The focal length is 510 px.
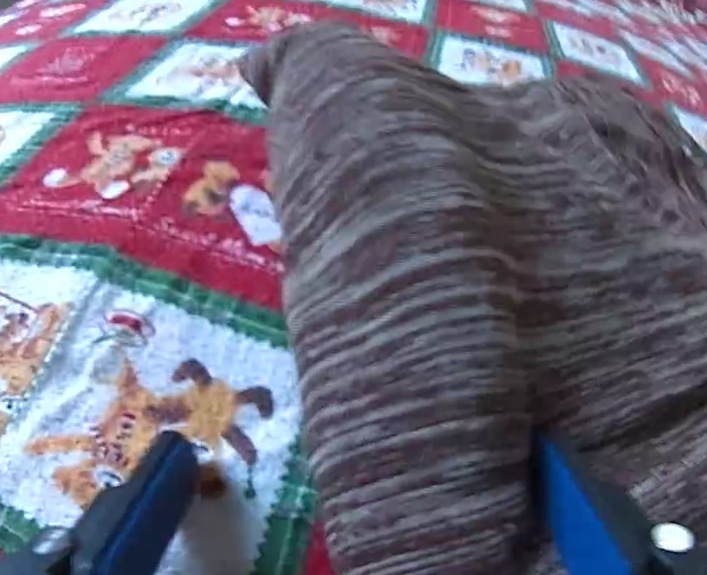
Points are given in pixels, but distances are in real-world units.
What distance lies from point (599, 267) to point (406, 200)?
5.8 centimetres

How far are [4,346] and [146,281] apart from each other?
50mm

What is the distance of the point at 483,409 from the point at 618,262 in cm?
7.2

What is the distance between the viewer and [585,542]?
0.231 feet

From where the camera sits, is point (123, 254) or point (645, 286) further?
point (123, 254)

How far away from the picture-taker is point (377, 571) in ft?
0.247

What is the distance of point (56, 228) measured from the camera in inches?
6.12

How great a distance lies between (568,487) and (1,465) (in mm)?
133

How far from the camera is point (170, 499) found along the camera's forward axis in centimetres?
9.1

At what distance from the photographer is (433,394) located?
0.286 ft

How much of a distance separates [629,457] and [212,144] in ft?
0.612

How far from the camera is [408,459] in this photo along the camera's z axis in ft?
0.273

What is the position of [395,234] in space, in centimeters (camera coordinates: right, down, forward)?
(0.9, -1.1, 10.4)

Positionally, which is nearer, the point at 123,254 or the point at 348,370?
the point at 348,370

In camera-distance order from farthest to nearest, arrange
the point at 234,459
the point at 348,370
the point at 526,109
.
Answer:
the point at 526,109 > the point at 234,459 > the point at 348,370

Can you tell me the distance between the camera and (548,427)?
0.321 ft

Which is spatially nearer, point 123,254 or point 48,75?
point 123,254

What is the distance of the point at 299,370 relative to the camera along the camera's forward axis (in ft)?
0.345

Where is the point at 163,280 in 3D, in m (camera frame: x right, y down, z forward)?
(-0.059, -0.003, 0.147)

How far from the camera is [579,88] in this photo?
205mm

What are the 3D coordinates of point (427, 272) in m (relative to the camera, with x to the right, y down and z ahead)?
(0.015, -0.003, 0.099)

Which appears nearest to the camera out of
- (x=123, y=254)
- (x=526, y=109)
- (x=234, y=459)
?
(x=234, y=459)

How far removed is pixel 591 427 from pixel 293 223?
8.6 cm
